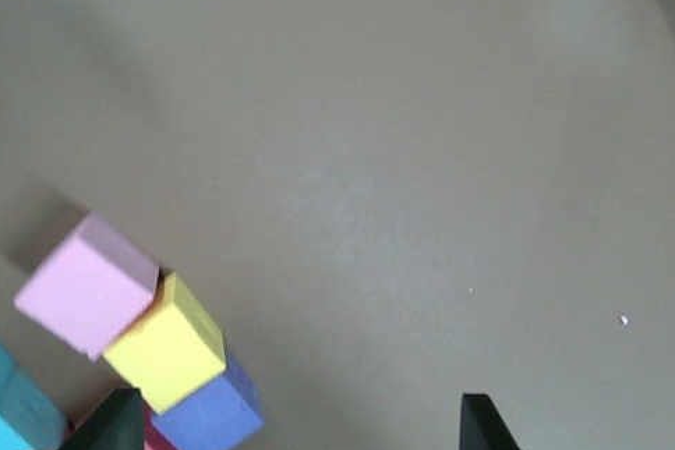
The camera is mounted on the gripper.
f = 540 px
- If I put my fingers on the left side of the purple cube at column 209, row 422, from the camera's view, are they between the purple cube at column 209, row 422 and the pink block at column 95, row 283?
- yes
- To crop the purple cube at column 209, row 422 out of this picture while leaving the pink block at column 95, row 283 in, which edge, right or left, should the crop come from?
- right
- In OpenGL-style texture coordinates with v = 0 at the bottom of the image, which has the greater v, the purple cube at column 209, row 422 or the pink block at column 95, row 283?
- the pink block
